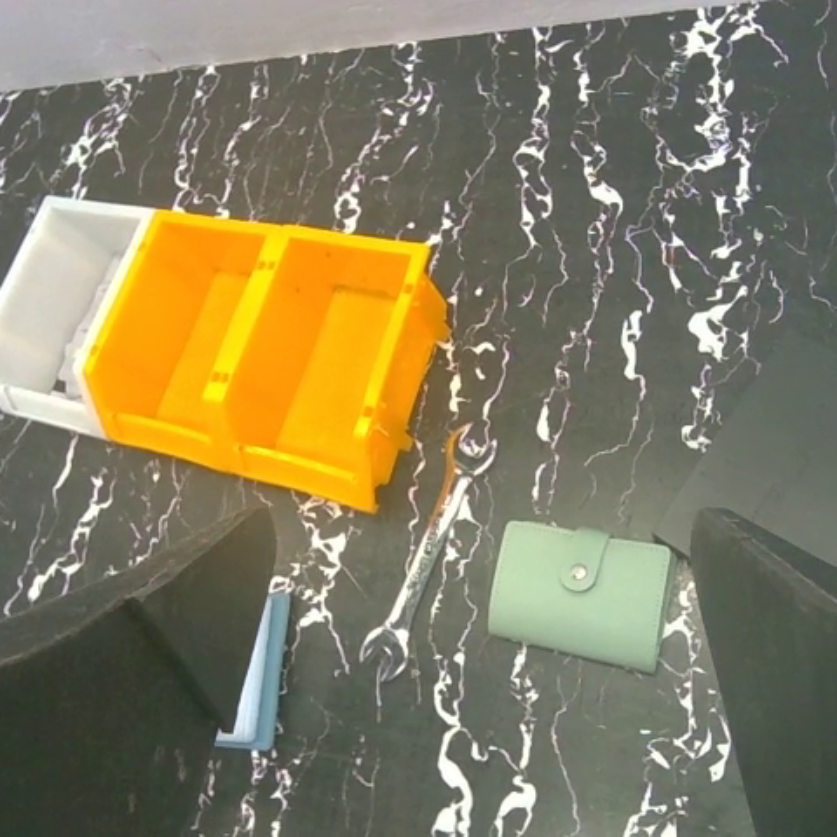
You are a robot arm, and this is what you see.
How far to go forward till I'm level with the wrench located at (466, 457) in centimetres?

24.7 cm

